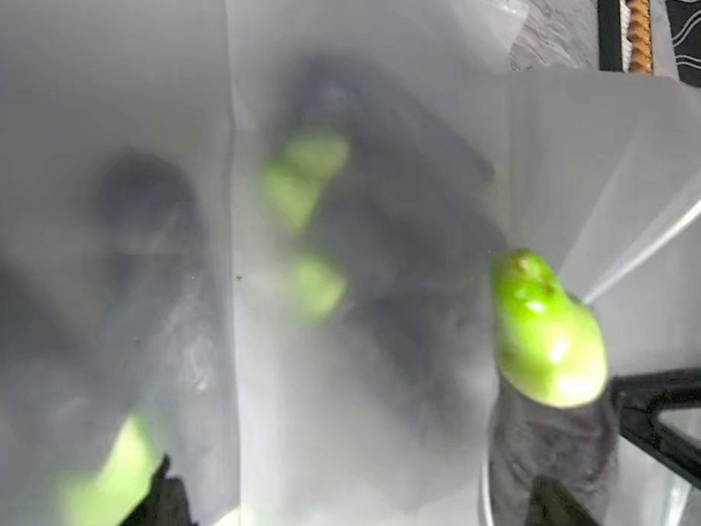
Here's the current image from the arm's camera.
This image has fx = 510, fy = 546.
depth of the spot at pixel (157, 134) ... 8.5in.
which farther the spot at pixel (489, 16) vs the spot at pixel (4, 19) ... The spot at pixel (489, 16).
the spot at pixel (124, 80) → the spot at pixel (489, 16) length ... 10.6in.
depth reading for the spot at pixel (692, 59) ... 23.7in.
the spot at pixel (124, 80) distance from viewpoint ... 8.3in.
distance between the spot at pixel (157, 134) and the spot at pixel (11, 227) ... 2.5in.
depth reading for the spot at pixel (11, 227) ... 7.3in.
depth reading for the spot at pixel (102, 96) ... 8.1in.
